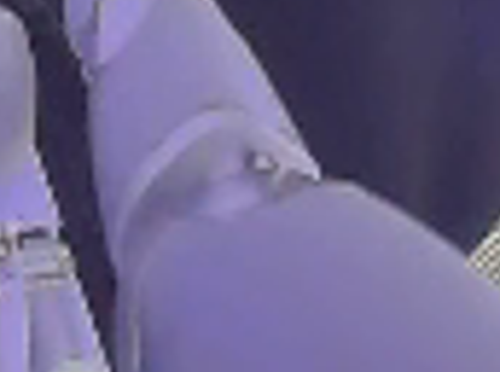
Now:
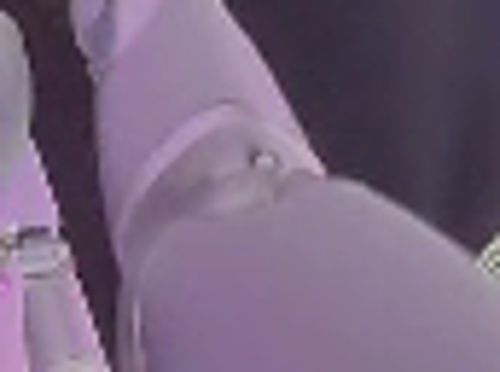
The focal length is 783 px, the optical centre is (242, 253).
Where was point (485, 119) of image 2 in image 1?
[468, 129]
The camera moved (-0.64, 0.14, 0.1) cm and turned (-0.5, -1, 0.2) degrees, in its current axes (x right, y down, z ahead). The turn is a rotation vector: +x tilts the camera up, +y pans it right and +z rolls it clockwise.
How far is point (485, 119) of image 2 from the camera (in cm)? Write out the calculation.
Same point in image 1: (468, 129)
Lens distortion: too large to triangulate
Depth by eye ≈ 134.1 cm
